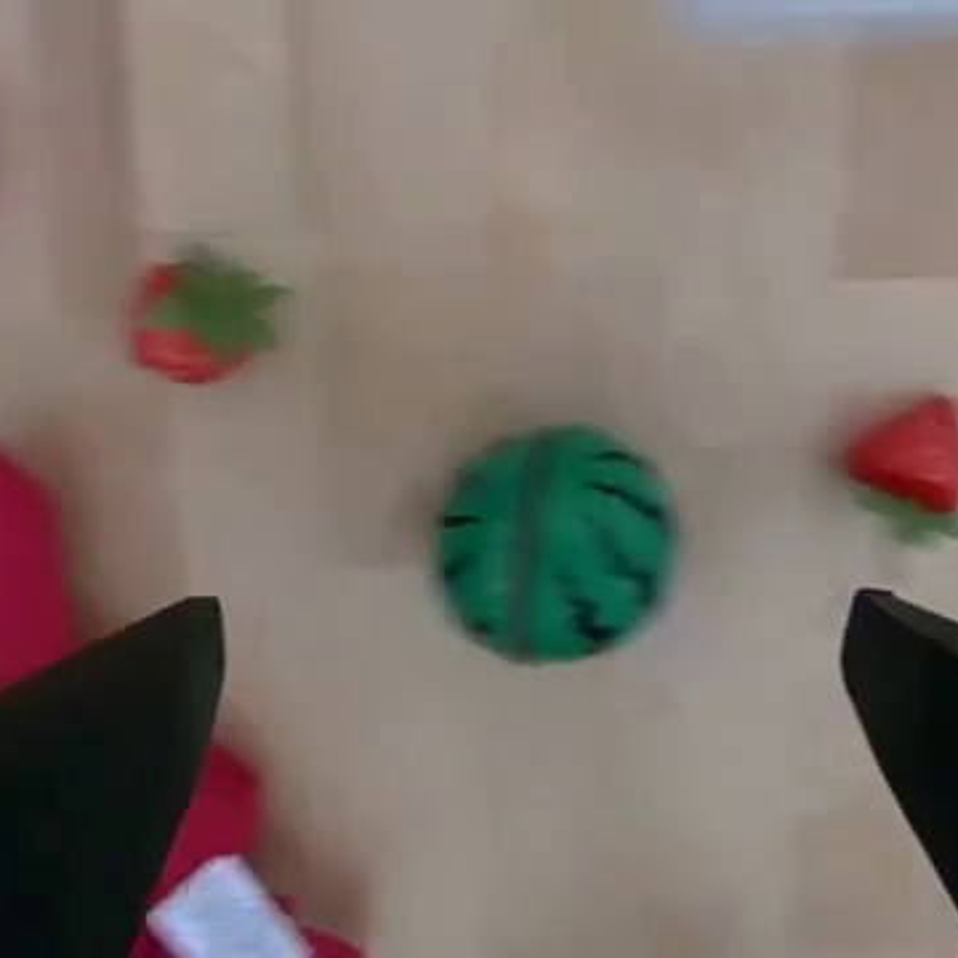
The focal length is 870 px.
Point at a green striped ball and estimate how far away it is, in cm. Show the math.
Location: (554, 541)
Endpoints: (435, 544), (674, 544)
Size in pixels = 674 - 435 = 239 px
Real size: about 5.8 cm
Depth = focal length * real size / size in pixels = 870 * 5.8 / 239 = 21.1 cm
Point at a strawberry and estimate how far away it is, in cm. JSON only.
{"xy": [916, 456], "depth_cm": 22.2}
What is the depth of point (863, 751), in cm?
26.8
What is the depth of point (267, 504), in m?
0.26
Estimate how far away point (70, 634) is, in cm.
24.6
